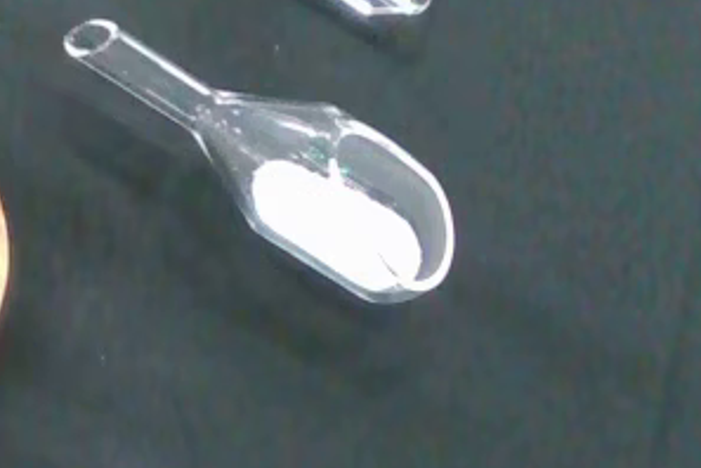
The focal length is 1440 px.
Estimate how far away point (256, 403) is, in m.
0.34
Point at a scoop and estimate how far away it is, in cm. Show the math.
Location: (322, 185)
Edge pixels: (76, 28), (449, 266)
Apparent size = sqrt((449 - 76)^2 + (266 - 28)^2) = 442 px
Physical size: about 10.7 cm
Depth = focal length * physical size / apparent size = 1440 * 10.7 / 442 = 34.9 cm
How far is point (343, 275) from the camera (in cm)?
35.6
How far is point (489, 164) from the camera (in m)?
0.39
